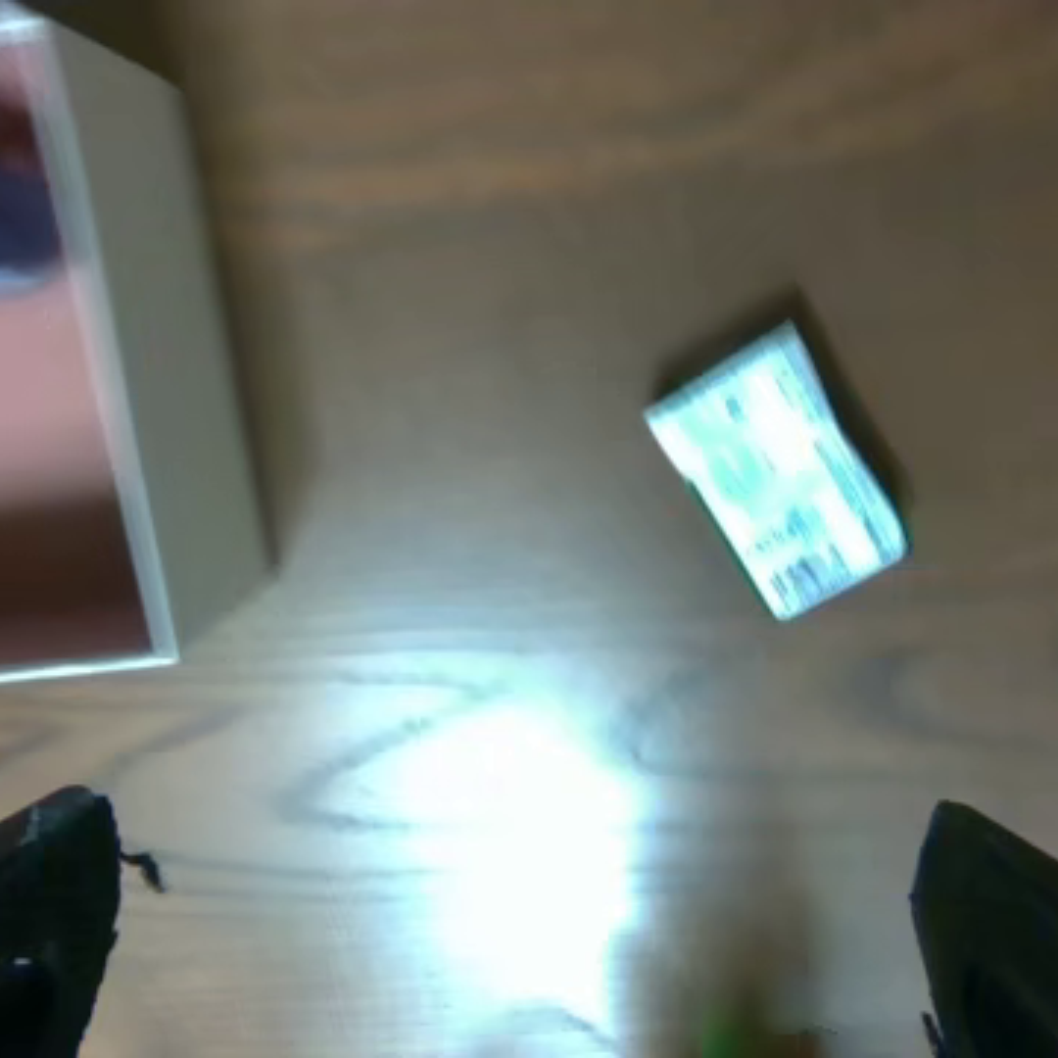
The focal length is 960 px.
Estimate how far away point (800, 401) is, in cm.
31.2
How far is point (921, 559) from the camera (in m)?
0.350
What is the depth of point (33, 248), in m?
0.330
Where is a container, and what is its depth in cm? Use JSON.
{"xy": [177, 442], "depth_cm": 30.9}
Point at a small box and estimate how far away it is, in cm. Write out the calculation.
Pixel: (780, 474)
Edge pixels: (717, 366), (841, 593)
Size in pixels = √((841 − 717)² + (593 − 366)²) = 259 px
True size ≈ 8.9 cm
Distance from the camera = focal length × true size ÷ size in pixels = 960 × 8.9 ÷ 259 = 33.0 cm
